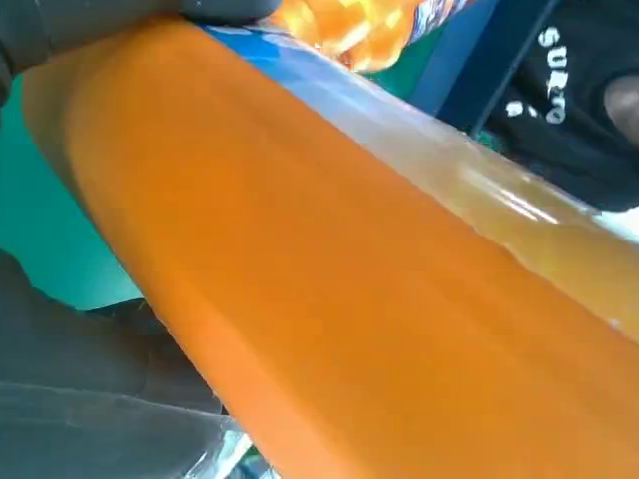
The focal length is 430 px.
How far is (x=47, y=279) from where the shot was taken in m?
0.352

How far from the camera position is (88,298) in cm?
40.6

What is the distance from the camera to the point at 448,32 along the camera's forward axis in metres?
0.708

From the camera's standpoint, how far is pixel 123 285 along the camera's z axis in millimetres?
438

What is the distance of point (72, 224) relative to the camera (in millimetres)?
343

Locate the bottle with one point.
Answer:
(408, 329)
